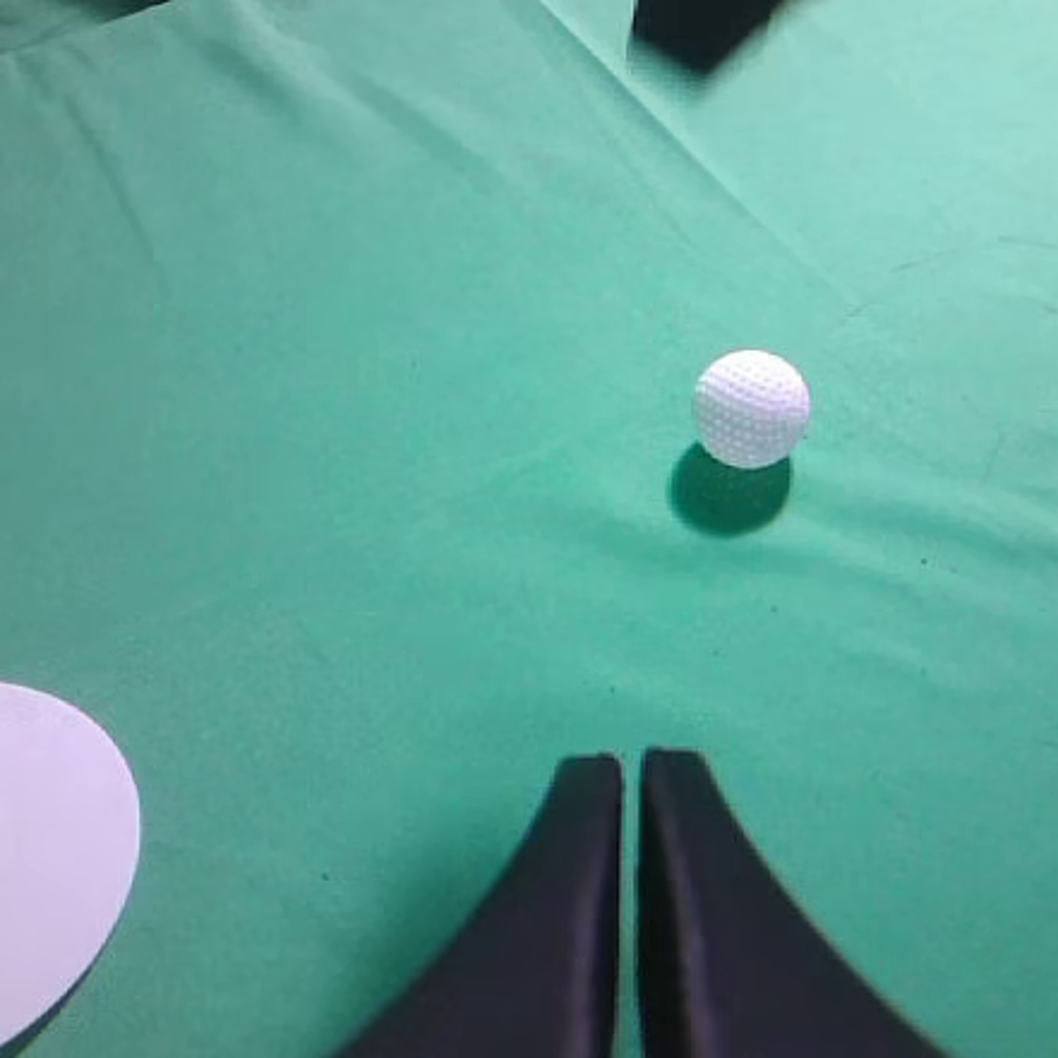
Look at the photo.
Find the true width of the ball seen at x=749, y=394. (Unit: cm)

3.8

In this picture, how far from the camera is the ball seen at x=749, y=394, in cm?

38.9

